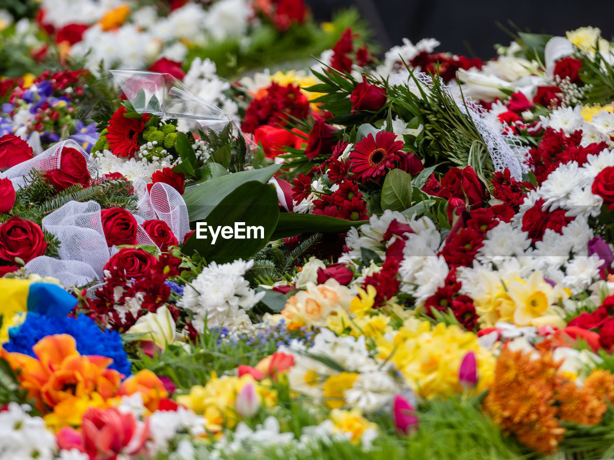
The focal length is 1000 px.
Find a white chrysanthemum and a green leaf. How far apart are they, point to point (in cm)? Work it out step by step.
White chrysanthemum: pixel (221, 295), depth ≈ 137.3 cm
Green leaf: pixel (232, 212), depth ≈ 150.8 cm
Difference across the image ≈ 11.7 cm
Depth difference = 150.8 − 137.3 = 13.5 cm
Straight-line distance = √(difference across the image² + depth difference²) = √(11.7² + 13.5²) = 17.9 cm
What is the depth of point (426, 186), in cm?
155.4
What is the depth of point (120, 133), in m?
1.770
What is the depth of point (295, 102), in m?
2.049
